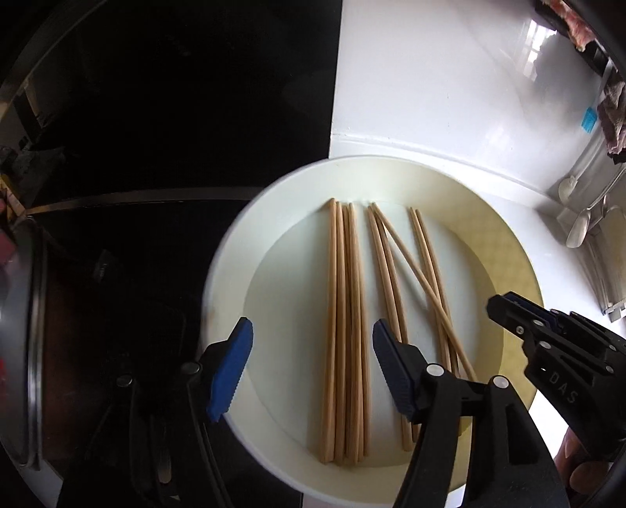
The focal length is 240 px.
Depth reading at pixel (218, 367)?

The distance from the camera to pixel (218, 367) is 7.7 centimeters.

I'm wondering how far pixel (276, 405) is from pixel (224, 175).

The estimated distance from pixel (276, 405) to pixel (224, 175) is 24.5 centimeters.

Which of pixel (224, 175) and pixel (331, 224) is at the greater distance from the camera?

Comparing how far pixel (224, 175) and pixel (331, 224) are from the camera, the farther is pixel (224, 175).

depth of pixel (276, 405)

The distance between the lens and pixel (276, 405) is 15.6 centimeters.

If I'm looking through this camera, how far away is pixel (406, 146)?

The camera's distance to pixel (406, 146) comes out to 28.7 centimeters.

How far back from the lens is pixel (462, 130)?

The distance from the camera to pixel (462, 130) is 24.7 centimeters.

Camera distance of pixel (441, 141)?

The z-distance from the camera to pixel (441, 141) is 27.1 centimeters.

